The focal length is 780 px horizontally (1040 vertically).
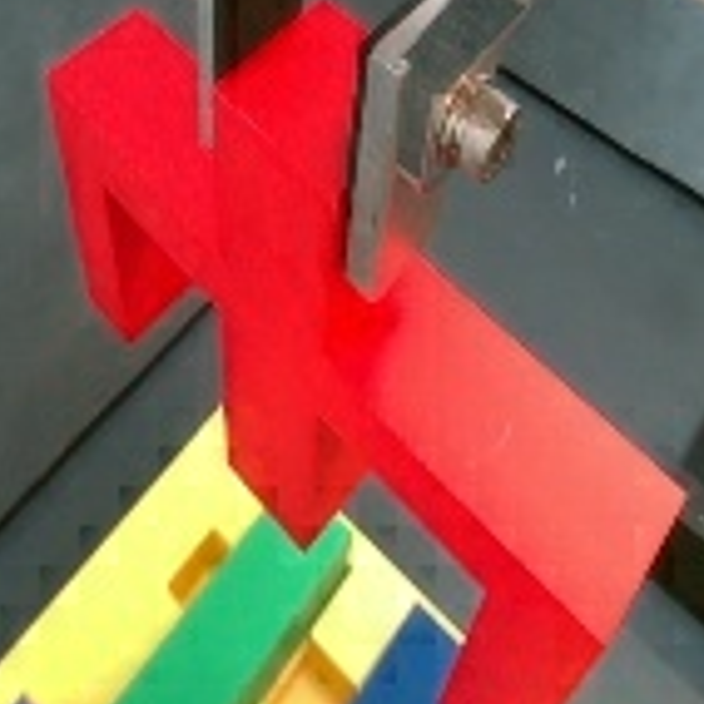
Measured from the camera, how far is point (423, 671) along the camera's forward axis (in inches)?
13.00

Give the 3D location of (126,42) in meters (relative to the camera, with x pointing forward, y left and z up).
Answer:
(0.197, 0.059, 0.061)

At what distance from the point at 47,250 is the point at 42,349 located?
0.144 feet

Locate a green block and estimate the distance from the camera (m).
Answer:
(220, 666), 0.324 m

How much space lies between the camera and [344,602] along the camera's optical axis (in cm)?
37.1

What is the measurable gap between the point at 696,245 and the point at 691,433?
0.128 meters

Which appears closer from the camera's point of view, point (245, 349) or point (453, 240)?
point (245, 349)

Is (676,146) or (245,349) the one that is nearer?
(245,349)

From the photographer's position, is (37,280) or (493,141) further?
(37,280)

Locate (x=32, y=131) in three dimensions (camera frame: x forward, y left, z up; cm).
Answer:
(43.4, 18.7, 9.7)

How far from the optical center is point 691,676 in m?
0.427

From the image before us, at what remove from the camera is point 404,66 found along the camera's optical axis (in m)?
0.113

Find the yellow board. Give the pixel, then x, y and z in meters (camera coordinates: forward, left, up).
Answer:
[81, 627], at (0.353, 0.127, -0.097)

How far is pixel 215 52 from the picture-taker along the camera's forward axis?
0.142 m

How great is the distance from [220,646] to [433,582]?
0.490 feet

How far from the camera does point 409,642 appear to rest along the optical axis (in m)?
0.336

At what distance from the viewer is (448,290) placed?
6.68 inches

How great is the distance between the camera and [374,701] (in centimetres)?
32.3

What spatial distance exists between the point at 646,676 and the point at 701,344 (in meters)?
0.187
